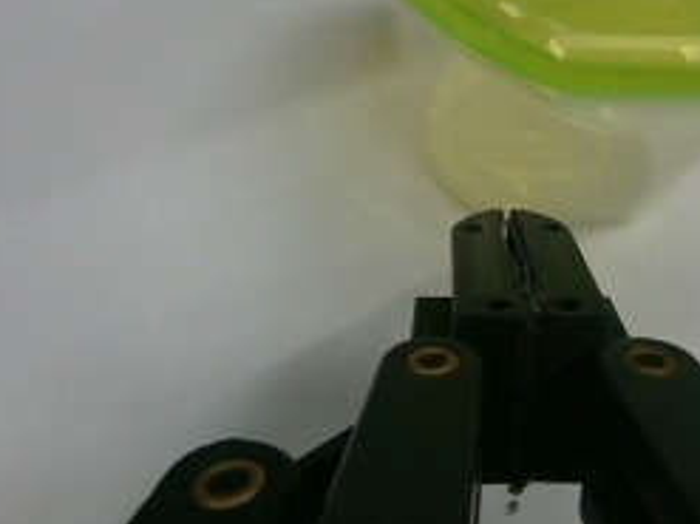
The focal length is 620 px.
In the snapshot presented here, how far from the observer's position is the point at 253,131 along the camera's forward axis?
175mm

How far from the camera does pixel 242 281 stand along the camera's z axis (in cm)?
14.9

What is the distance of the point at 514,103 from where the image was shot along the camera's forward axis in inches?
7.07

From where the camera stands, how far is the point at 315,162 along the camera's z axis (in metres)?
0.169

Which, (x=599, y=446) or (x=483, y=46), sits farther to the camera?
(x=483, y=46)

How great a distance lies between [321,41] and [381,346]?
107 mm

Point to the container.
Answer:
(613, 1)

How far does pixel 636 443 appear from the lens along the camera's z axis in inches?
2.34

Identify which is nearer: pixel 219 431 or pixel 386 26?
pixel 219 431

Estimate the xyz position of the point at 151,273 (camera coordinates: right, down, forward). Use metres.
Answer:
(-0.045, 0.002, 0.150)

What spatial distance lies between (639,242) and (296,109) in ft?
0.339

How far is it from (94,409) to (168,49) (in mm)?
111

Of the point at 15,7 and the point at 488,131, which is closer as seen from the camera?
the point at 488,131

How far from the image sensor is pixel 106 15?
0.657 feet

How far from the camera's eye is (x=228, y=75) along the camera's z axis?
187mm

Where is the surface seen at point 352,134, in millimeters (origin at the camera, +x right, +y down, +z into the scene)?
(1, -36, 175)

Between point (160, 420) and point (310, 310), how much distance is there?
0.038 metres

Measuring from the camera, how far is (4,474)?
0.127m
